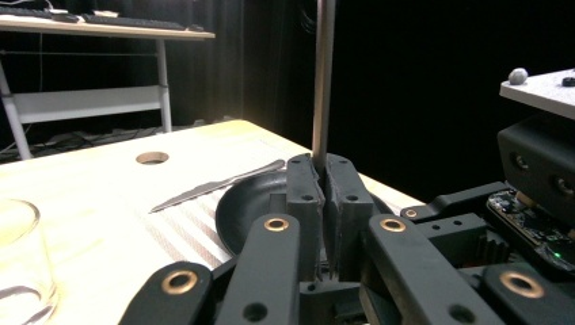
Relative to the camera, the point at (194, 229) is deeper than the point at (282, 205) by 246 millimeters.
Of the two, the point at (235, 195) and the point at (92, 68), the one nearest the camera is the point at (235, 195).
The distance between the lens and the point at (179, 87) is 2153 millimeters.
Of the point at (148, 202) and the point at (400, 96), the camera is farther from the point at (400, 96).
